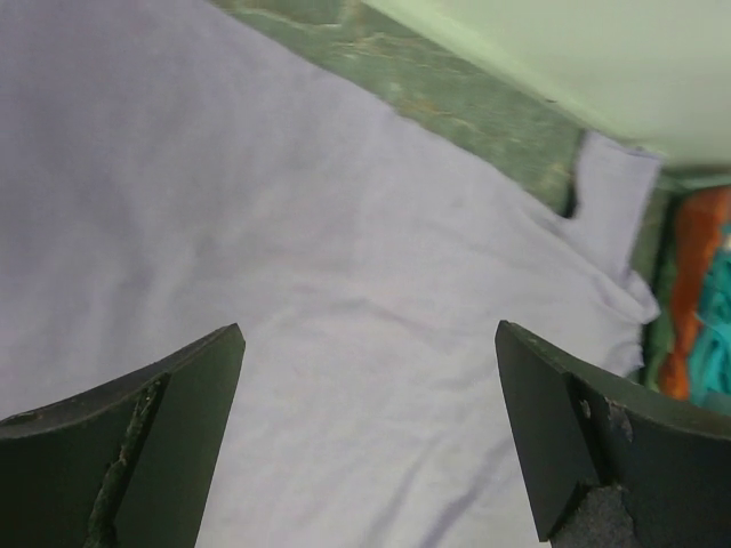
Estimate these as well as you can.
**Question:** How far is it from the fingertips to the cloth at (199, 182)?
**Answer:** 10.9 cm

